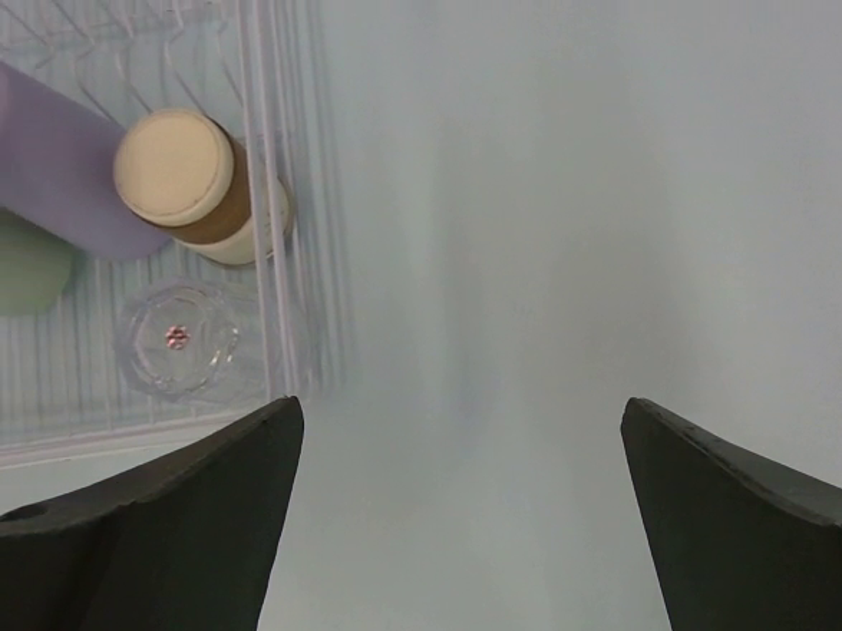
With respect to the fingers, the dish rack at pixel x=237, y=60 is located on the left.
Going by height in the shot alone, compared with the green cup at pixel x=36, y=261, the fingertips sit lower.
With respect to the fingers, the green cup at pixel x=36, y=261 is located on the left.
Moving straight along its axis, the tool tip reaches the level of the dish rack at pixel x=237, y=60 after 0.35 meters.
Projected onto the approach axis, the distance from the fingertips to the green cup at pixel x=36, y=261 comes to 0.19 meters.
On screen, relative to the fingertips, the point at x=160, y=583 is lower.
